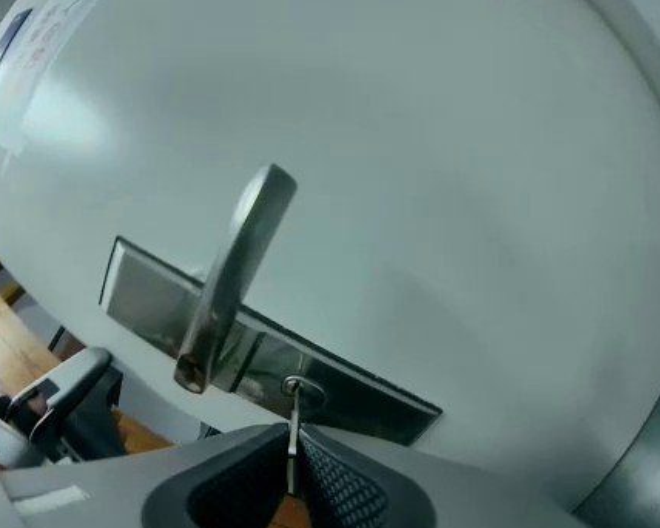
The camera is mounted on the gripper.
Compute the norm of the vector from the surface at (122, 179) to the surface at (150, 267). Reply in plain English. Taking depth into account, the surface at (122, 179) and the surface at (150, 267) are 8.4 cm apart.
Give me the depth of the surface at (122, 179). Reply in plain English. Looking through the camera, the surface at (122, 179) is about 15.6 cm away.
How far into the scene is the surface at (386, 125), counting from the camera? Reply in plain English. The estimated depth of the surface at (386, 125) from the camera is 16.4 cm.
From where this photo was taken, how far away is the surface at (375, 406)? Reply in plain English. Relative to the camera, the surface at (375, 406) sits at a depth of 16.6 cm.
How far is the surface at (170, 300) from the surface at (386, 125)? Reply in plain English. Measured in 3D, the distance from the surface at (170, 300) to the surface at (386, 125) is 20.9 cm.
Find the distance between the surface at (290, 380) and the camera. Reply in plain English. The range from the camera to the surface at (290, 380) is 16.4 cm.
